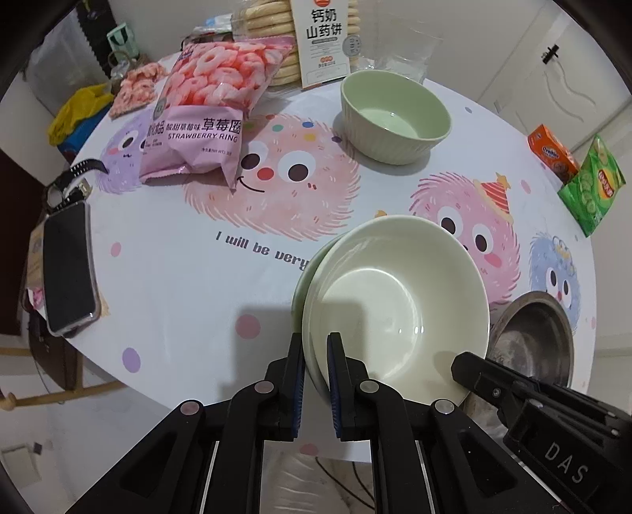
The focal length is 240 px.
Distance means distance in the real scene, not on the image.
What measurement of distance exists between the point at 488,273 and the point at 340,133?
221 mm

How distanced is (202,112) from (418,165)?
22.3 centimetres

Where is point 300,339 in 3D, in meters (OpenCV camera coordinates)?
(-0.008, 0.027, 0.104)

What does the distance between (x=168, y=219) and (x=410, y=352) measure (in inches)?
9.54

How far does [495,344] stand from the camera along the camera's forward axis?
0.141 metres

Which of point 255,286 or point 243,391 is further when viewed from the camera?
point 255,286

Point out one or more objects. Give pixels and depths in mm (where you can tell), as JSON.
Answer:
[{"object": "cream bowl", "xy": [398, 305], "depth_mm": 163}, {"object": "green dish", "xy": [306, 273]}, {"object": "tablecloth", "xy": [177, 257], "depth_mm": 193}]

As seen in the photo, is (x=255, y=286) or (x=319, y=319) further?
(x=255, y=286)

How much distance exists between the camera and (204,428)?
0.200ft

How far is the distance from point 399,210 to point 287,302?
0.443 feet

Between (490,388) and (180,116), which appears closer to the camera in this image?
(490,388)

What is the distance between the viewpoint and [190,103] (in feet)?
0.477

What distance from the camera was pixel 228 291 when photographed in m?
0.191

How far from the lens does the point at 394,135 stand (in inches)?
6.70

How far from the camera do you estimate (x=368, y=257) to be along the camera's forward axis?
0.498 ft

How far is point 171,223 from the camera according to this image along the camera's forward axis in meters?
0.199

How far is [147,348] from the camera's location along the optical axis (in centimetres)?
17.4

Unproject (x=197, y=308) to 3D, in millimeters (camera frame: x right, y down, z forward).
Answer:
(-101, 27, 186)
